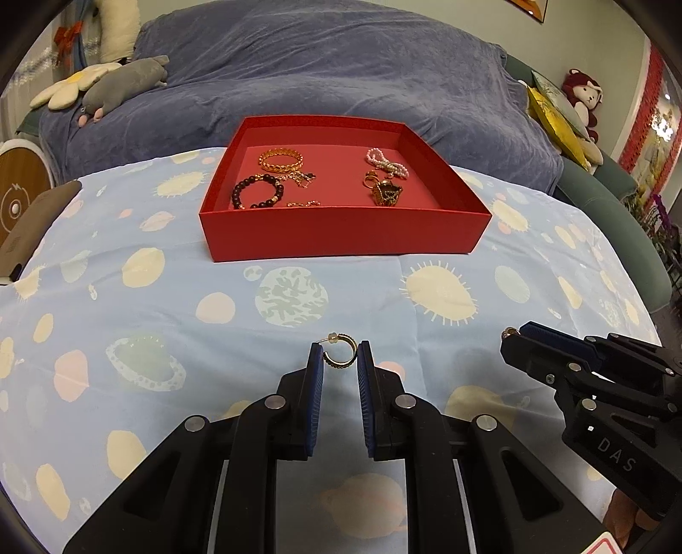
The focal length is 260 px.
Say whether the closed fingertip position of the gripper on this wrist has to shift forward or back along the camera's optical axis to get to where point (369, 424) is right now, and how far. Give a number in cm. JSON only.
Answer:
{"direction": "back", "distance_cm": 5.5}

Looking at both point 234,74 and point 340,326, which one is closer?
point 340,326

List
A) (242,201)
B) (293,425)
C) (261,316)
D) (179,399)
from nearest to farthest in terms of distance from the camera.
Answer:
1. (293,425)
2. (179,399)
3. (261,316)
4. (242,201)

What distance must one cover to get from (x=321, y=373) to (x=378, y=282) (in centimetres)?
11.2

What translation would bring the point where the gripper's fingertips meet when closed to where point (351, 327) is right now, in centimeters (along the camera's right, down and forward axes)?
(0.6, -0.7, 4.7)

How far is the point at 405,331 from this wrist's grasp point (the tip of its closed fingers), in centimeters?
6.7

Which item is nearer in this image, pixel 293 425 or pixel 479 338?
pixel 293 425

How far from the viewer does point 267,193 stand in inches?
10.31

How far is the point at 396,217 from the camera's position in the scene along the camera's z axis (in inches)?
7.52

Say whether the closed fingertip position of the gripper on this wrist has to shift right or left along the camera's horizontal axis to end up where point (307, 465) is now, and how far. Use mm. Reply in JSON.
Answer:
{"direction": "left", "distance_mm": 19}

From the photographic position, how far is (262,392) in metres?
0.141

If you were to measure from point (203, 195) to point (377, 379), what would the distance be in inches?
10.44

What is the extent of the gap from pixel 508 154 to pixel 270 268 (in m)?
1.015

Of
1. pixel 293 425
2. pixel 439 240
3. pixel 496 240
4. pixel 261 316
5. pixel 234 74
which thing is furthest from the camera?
pixel 234 74

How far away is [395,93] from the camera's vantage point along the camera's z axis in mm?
720

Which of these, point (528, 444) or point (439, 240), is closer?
point (528, 444)

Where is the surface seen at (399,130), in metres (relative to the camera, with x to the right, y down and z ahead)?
(0.088, -0.241, 0.351)

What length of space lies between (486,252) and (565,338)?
0.531 feet

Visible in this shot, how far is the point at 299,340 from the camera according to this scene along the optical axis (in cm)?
16.6

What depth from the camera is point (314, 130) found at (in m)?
0.336

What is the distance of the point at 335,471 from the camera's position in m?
0.118

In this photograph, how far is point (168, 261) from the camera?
0.188 meters

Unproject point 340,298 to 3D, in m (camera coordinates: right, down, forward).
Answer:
(-0.001, 0.009, 0.191)

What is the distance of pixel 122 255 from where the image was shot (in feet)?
0.599

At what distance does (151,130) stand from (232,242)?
789 millimetres

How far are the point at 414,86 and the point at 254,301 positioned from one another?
1127mm

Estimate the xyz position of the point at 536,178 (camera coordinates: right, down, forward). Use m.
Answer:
(0.809, -0.451, 0.819)
